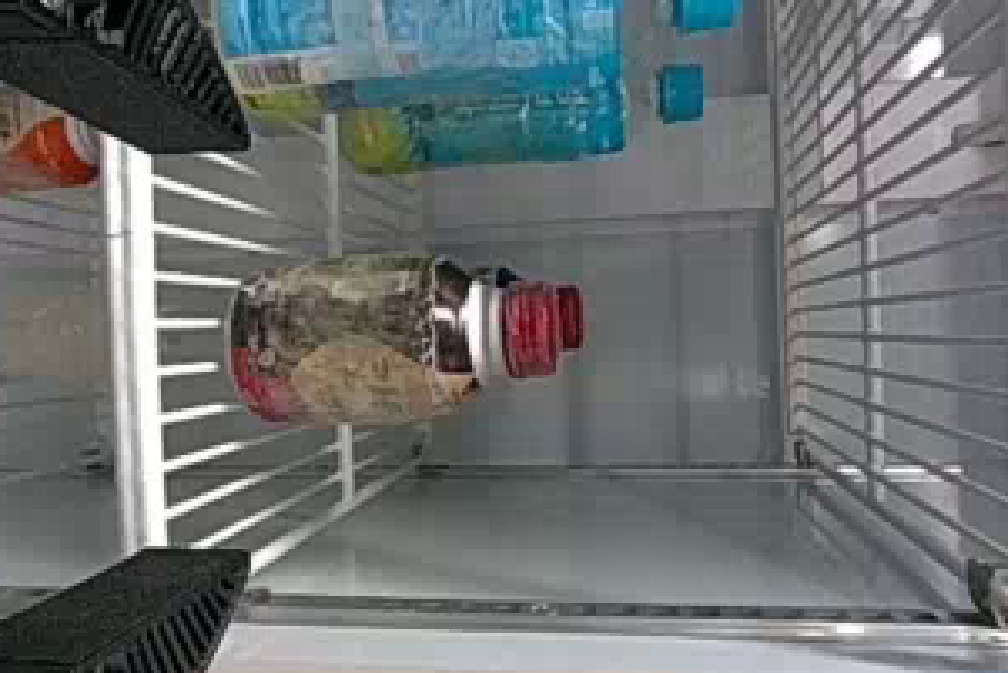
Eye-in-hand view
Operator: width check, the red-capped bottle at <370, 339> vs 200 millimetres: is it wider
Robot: No.
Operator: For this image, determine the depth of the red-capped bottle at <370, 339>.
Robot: 27.7 centimetres.
